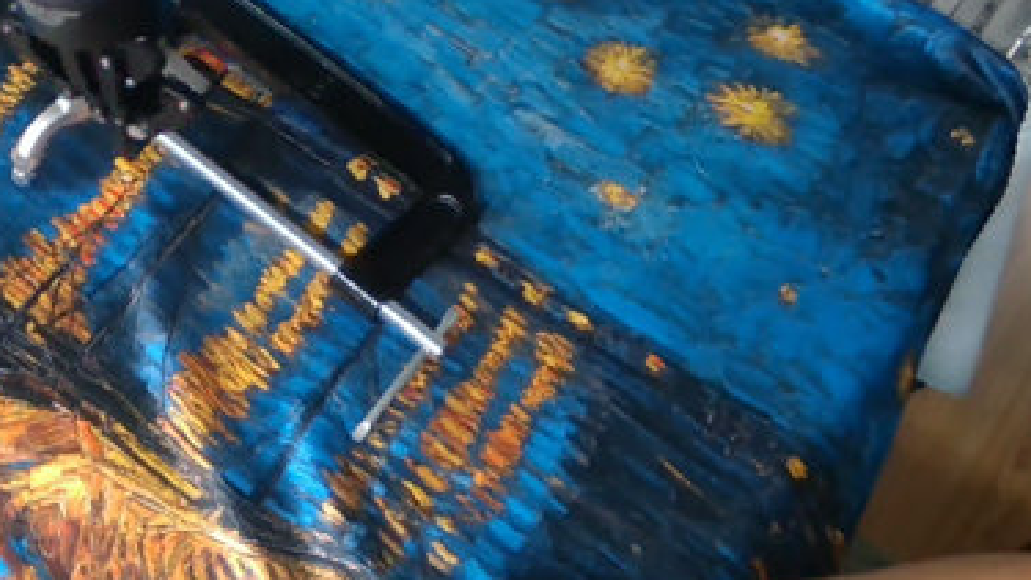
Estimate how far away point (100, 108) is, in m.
0.685
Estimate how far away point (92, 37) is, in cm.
59.7
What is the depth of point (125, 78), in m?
0.647
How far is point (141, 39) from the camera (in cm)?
61.5
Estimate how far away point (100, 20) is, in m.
0.590
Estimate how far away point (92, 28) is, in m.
0.593
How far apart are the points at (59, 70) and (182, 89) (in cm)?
8.8
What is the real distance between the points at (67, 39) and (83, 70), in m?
0.061
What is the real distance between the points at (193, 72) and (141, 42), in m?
0.033
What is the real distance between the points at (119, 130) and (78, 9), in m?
0.126
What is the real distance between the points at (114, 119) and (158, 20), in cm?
8.8
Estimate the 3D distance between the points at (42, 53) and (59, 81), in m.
0.018
